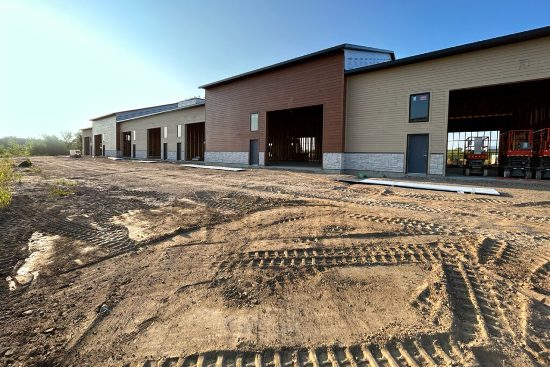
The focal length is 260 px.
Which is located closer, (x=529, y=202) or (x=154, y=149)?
(x=529, y=202)

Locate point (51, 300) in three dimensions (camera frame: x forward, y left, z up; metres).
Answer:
(2.97, 2.57, -1.35)

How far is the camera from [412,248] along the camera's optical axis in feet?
13.8

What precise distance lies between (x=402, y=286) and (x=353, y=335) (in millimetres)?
1147

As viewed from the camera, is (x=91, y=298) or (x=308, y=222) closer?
(x=91, y=298)

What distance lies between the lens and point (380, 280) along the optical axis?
327 cm

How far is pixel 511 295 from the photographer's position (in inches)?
114

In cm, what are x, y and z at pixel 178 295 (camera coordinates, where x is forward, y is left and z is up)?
(303, 114, -132)

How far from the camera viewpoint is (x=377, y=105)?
16797mm

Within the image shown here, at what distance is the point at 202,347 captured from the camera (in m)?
2.22

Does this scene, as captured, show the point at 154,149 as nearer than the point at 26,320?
No

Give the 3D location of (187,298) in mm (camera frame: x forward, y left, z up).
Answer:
(2961, 1008, -1320)

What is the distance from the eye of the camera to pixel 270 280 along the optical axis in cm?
332

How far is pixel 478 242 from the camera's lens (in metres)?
4.44

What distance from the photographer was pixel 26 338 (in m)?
2.37

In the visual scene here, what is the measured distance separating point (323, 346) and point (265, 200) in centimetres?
592

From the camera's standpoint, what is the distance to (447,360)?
2037 mm

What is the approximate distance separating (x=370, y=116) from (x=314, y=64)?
5702 mm

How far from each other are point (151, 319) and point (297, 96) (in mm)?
19312

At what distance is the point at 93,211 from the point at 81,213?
0.25 metres

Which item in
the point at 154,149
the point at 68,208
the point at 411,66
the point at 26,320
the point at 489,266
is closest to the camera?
the point at 26,320

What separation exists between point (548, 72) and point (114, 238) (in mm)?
18400

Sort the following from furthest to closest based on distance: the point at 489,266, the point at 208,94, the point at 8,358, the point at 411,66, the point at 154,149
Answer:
the point at 154,149 > the point at 208,94 > the point at 411,66 > the point at 489,266 > the point at 8,358
